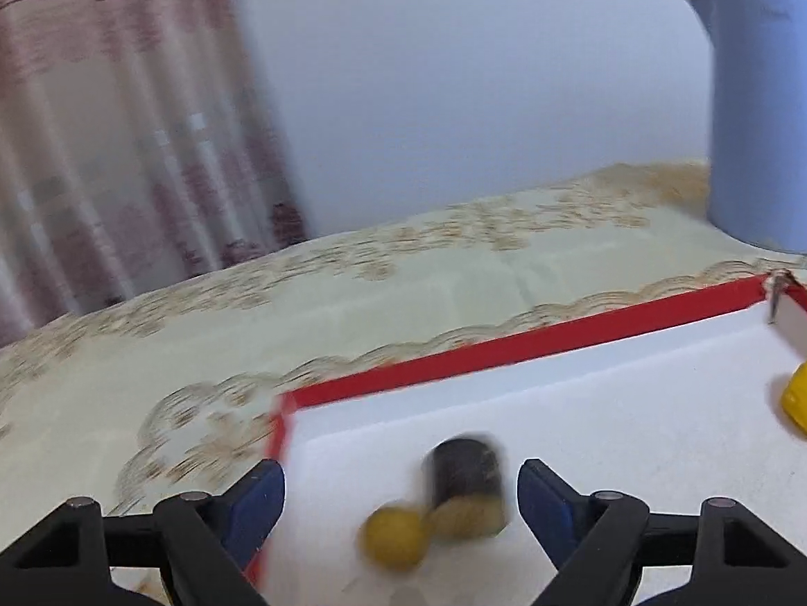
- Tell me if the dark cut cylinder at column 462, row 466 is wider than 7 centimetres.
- no
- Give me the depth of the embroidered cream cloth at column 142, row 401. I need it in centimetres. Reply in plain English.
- Depth: 37.9 centimetres.
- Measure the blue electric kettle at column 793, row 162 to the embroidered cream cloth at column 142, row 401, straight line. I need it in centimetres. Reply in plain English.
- 55.9 centimetres
